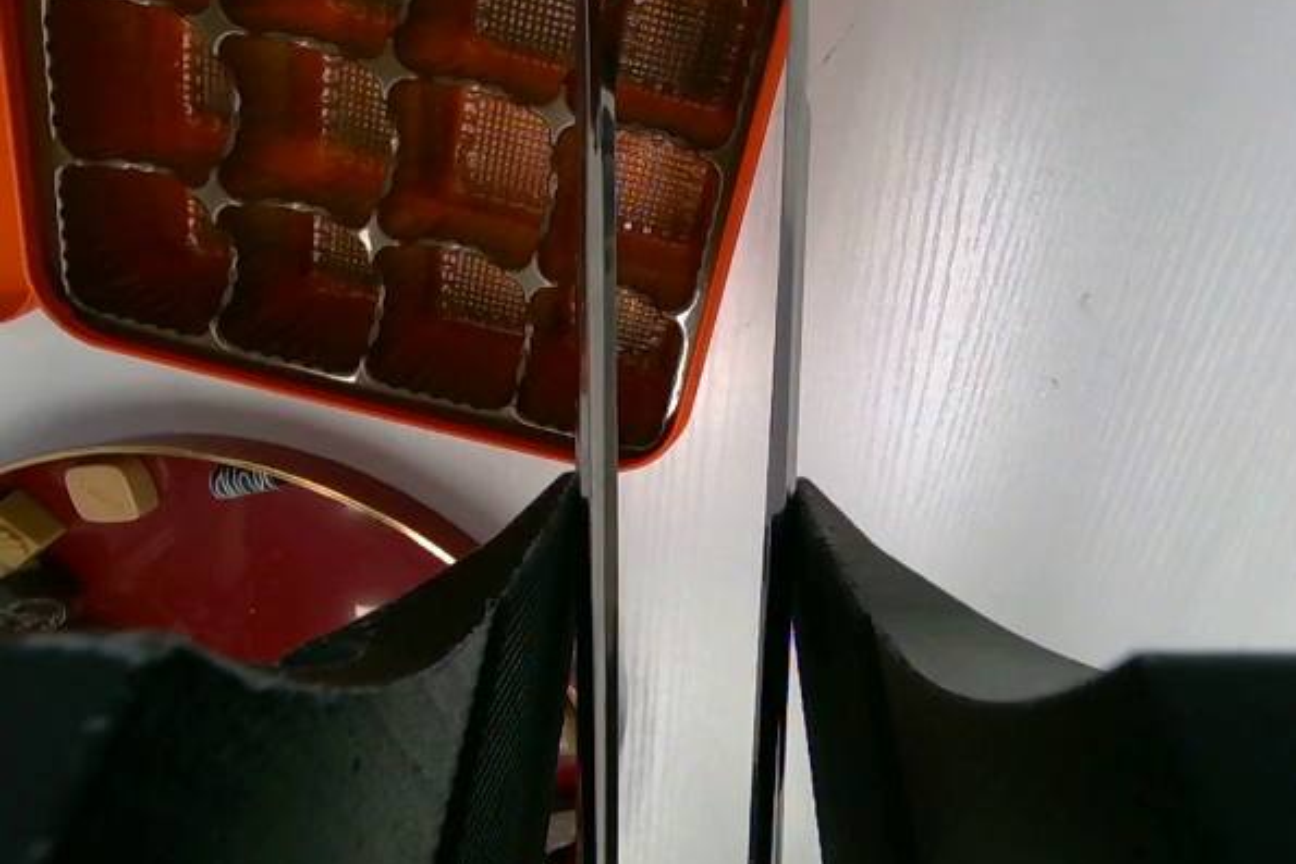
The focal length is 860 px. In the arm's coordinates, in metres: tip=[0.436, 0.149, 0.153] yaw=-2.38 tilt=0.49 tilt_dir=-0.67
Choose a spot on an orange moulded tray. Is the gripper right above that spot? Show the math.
Orange moulded tray: pixel (288, 140)
Spot straight below the gripper: (713, 343)
Gap right in the picture ~ -0.119 m
Gap up in the picture ~ 0.047 m
Picture right, in the arm's axes = (cos(yaw), sin(yaw)) = (cos(-2.38), sin(-2.38)) = (-0.724, -0.690)
Picture up, in the arm's axes = (-sin(yaw), cos(yaw)) = (0.690, -0.724)
Move = gap right * picture right + gap up * picture up = -0.119 * (-0.724, -0.690) + 0.047 * (0.690, -0.724) = (0.119, 0.048) m
Goal = tip + move = (0.436, 0.149) + (0.119, 0.048) = (0.555, 0.197) m
Length of the move = sqrt(0.119**2 + 0.048**2) = 0.128 m
Lined up (within 0.02 m)? 0.128 >= 0.02, so no
